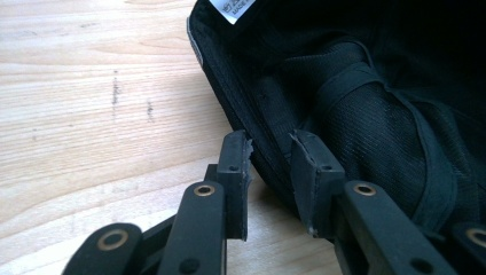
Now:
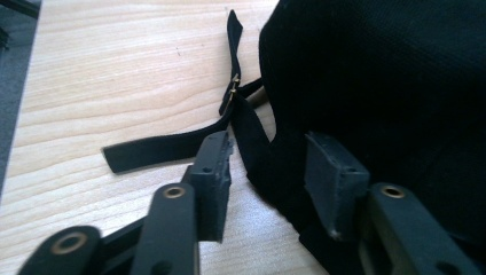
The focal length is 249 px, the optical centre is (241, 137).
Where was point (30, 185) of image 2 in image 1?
out of view
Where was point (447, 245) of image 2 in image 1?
on the gripper
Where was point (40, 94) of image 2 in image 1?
out of view
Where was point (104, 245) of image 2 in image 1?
on the gripper
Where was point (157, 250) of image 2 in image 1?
on the gripper
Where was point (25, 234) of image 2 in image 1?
out of view
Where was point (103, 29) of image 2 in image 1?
out of view
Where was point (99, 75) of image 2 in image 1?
out of view
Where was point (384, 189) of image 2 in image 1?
on the gripper
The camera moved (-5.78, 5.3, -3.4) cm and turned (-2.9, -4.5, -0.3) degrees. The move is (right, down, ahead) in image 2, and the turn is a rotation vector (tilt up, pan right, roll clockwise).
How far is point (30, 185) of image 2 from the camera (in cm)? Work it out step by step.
Match in image 1: out of view, so can't triangulate
Depth ≈ 13.4 cm
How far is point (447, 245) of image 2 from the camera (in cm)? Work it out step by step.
Match in image 1: it moves with the camera, so can't triangulate
Depth ≈ 5.0 cm
